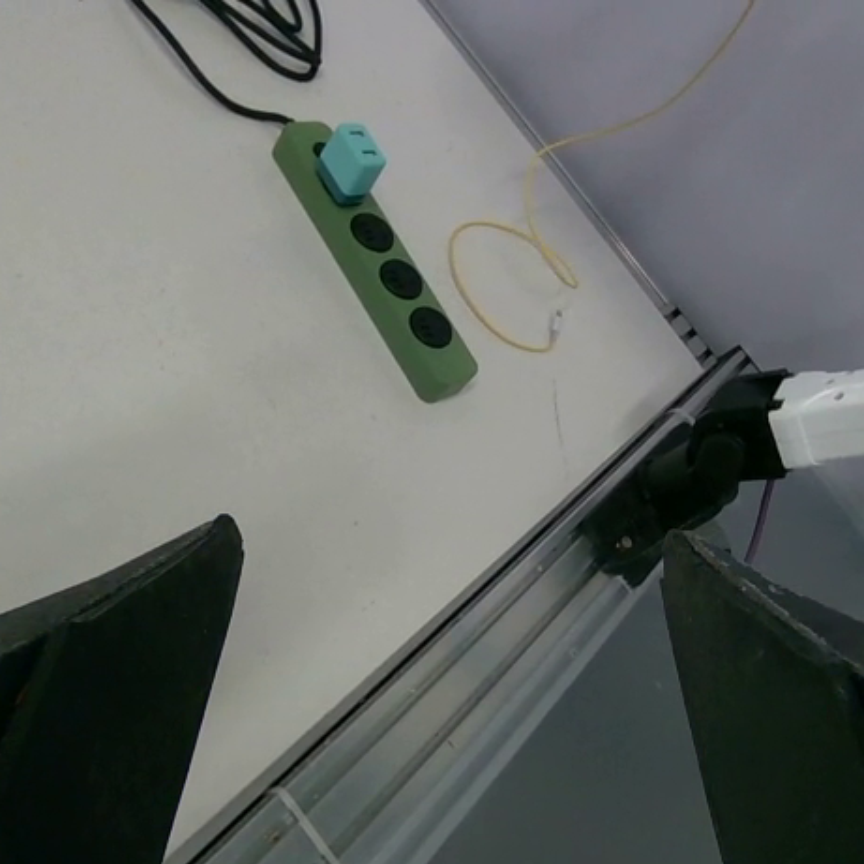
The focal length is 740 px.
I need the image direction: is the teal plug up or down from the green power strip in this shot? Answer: up
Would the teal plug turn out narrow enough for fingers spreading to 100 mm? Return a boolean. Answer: true
